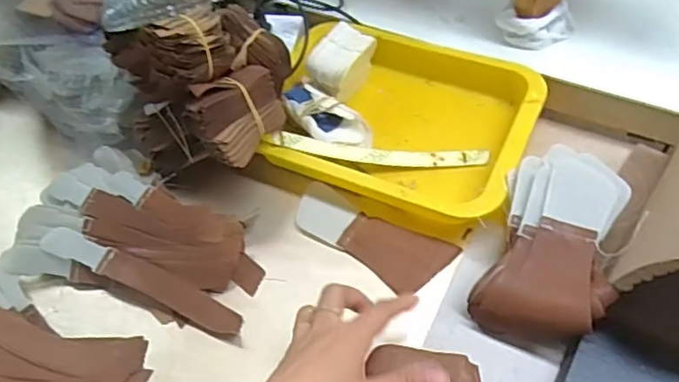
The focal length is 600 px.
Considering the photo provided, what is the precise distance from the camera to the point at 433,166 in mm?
559

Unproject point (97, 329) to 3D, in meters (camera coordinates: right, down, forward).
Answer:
(-0.200, 0.115, 0.491)

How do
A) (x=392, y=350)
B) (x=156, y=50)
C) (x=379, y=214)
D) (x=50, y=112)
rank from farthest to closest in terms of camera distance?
1. (x=50, y=112)
2. (x=379, y=214)
3. (x=156, y=50)
4. (x=392, y=350)

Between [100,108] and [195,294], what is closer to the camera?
[195,294]

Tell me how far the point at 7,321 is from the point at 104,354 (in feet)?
0.283

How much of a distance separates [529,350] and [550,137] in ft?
0.731

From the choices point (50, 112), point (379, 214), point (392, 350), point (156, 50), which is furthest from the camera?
point (50, 112)

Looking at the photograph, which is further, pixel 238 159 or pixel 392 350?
pixel 238 159

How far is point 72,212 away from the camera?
53.3 cm

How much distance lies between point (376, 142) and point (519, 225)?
177mm

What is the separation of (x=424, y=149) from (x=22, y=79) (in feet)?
1.287

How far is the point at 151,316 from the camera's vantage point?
1.614ft

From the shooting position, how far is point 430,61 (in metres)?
0.618

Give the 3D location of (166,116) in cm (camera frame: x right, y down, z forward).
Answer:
(-15.7, -6.8, 54.1)

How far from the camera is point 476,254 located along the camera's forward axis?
0.498 m

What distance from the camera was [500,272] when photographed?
0.456m

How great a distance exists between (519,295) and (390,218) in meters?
0.133

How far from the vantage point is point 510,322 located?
44.7 centimetres

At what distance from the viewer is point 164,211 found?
512mm

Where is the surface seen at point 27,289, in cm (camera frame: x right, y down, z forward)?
(-26.7, 8.5, 50.8)

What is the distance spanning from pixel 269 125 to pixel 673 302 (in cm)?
35.9

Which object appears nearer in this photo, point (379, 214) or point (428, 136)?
point (379, 214)

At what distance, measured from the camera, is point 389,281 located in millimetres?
497
